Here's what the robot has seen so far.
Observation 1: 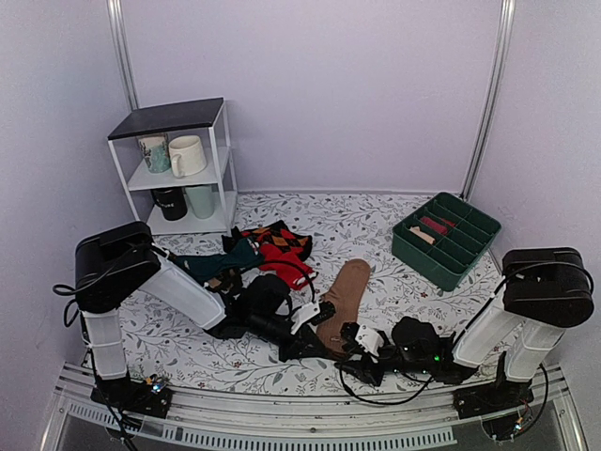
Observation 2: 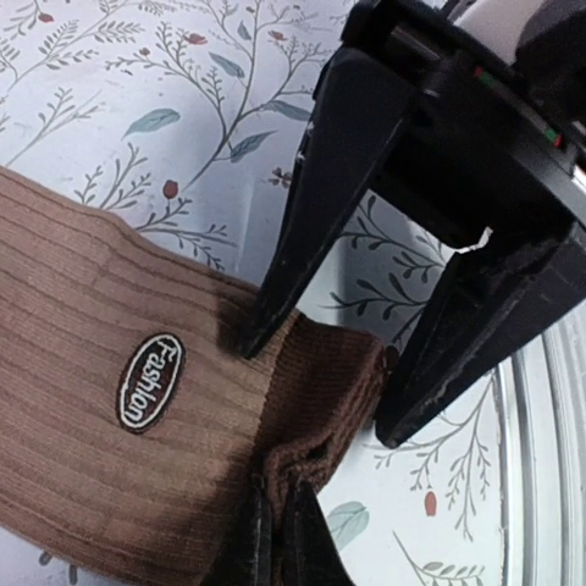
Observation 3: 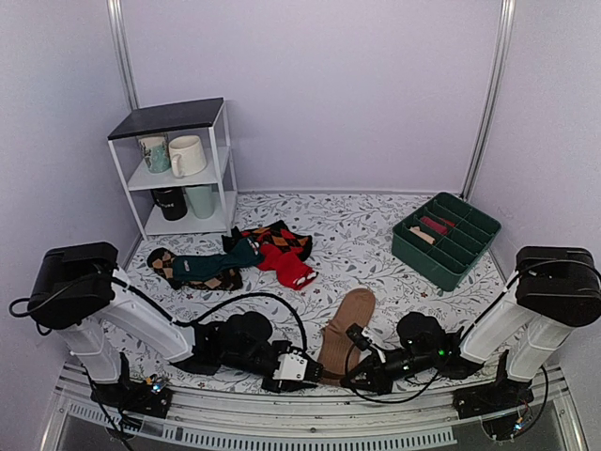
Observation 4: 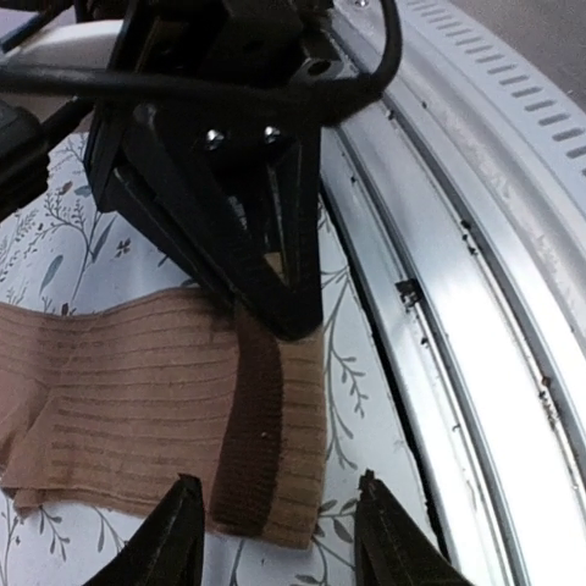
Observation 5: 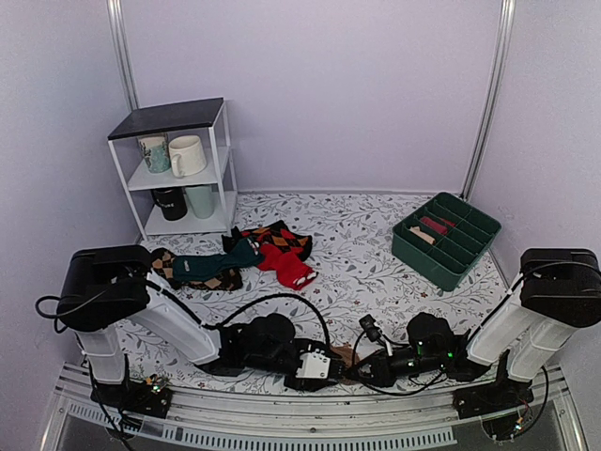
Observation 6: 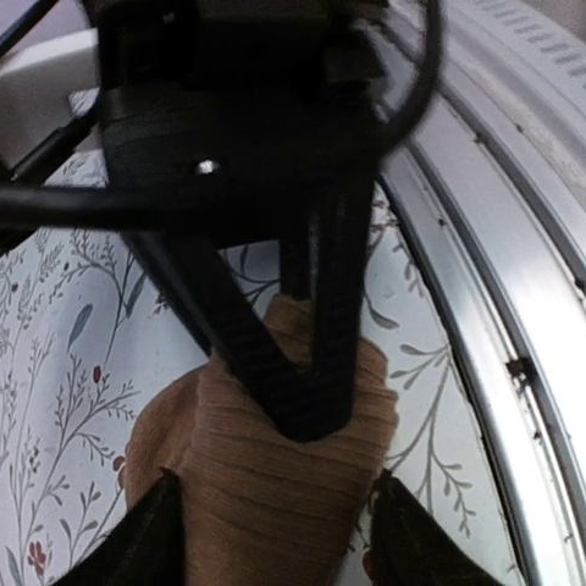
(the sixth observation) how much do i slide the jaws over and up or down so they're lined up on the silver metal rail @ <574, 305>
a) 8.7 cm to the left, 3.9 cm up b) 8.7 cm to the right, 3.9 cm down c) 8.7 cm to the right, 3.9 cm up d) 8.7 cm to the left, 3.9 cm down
c)
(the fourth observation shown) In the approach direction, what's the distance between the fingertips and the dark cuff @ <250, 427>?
2.6 cm
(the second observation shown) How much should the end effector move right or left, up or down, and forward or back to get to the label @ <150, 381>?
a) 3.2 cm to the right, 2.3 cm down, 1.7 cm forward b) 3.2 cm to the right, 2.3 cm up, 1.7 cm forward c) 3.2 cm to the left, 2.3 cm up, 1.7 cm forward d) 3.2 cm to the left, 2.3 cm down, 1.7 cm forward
c)
